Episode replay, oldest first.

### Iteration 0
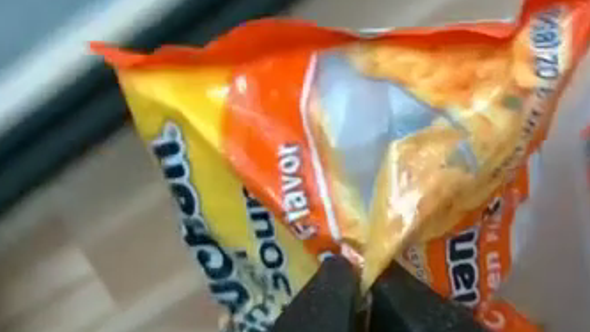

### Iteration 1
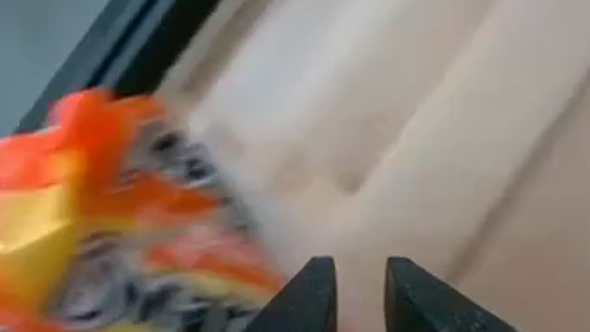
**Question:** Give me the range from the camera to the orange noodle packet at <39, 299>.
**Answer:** 9 centimetres

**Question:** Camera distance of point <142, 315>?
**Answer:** 10 centimetres

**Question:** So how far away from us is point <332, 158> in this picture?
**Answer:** 19 centimetres

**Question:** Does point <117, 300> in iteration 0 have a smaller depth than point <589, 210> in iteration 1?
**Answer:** nope

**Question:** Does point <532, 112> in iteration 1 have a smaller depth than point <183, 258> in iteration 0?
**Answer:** yep

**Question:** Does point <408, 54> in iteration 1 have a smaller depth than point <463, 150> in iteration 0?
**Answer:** nope

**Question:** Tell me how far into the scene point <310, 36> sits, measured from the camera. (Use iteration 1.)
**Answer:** 21 centimetres

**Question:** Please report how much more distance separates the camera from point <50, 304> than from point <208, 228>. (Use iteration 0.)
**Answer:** 9 centimetres

